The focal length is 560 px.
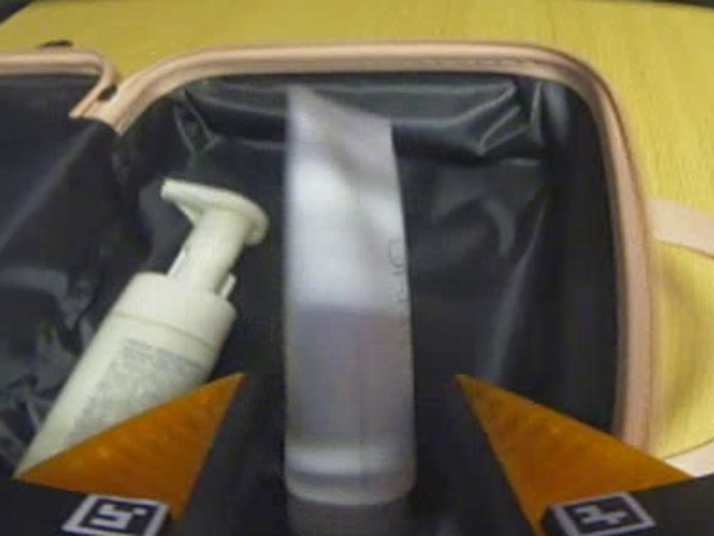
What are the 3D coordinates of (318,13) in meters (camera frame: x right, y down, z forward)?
(-0.027, -0.209, 0.362)

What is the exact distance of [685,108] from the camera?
0.882 ft

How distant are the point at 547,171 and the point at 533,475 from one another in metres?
0.176

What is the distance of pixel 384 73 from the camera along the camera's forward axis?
0.236m

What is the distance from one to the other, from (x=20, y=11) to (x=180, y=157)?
17.91 inches

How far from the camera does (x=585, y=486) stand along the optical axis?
8.8cm

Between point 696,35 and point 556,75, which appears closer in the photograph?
point 556,75

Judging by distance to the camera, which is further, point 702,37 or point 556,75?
point 702,37

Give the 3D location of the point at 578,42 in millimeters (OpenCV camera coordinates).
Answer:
(150, -163, 313)

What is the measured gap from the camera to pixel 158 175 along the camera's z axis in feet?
0.798

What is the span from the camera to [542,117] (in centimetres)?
22.6

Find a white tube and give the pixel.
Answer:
(346, 300)

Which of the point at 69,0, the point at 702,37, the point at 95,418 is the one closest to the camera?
the point at 95,418

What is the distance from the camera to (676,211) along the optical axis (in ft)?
0.604

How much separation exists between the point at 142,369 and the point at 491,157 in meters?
0.177

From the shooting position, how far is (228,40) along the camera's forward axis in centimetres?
35.7

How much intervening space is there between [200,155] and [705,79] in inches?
12.49

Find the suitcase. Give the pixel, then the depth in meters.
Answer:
[622, 228], 0.167 meters

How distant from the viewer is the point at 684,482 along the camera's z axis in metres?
0.076

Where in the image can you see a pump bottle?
(149, 347)
